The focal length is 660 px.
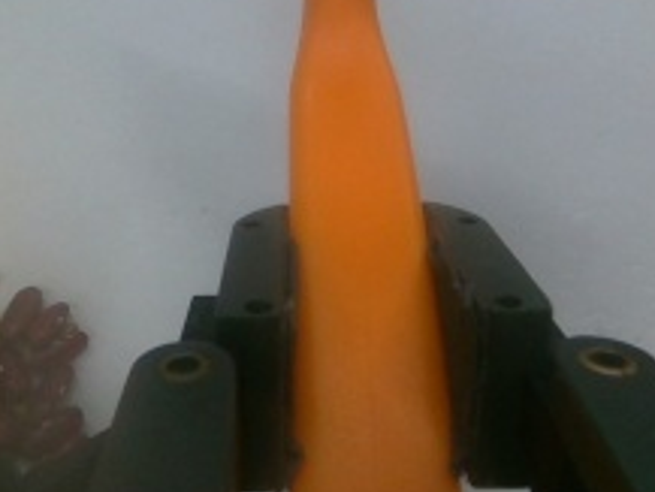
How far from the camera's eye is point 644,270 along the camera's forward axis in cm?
18.9

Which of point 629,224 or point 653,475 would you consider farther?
point 629,224

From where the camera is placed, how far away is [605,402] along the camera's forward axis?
2.52 inches

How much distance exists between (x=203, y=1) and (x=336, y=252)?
178 millimetres

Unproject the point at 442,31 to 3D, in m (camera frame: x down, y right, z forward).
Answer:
(-0.079, 0.042, 0.240)

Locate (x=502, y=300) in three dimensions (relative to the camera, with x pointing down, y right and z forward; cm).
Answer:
(0.6, 2.1, 7.9)

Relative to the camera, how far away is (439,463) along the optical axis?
0.078 m

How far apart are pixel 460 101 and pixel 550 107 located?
3.1 cm

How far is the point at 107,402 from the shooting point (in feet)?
0.499

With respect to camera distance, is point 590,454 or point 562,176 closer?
point 590,454

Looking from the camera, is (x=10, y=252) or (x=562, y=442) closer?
(x=562, y=442)

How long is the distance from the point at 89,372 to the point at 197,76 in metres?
0.106

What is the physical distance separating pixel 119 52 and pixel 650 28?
7.77 inches

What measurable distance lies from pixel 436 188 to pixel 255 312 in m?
0.128

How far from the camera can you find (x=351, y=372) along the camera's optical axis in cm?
8.3

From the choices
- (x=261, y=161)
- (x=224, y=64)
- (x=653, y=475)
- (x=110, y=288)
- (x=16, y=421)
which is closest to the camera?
(x=653, y=475)

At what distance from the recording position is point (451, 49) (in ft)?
0.769

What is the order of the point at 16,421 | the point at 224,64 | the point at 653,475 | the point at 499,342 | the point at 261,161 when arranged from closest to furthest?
the point at 653,475, the point at 499,342, the point at 16,421, the point at 261,161, the point at 224,64

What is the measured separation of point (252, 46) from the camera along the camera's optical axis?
0.226 meters

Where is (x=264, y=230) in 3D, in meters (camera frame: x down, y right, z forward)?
(-0.002, -0.010, 0.104)

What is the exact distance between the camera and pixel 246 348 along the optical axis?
77 millimetres

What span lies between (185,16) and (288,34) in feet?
0.125

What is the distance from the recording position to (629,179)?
208 millimetres
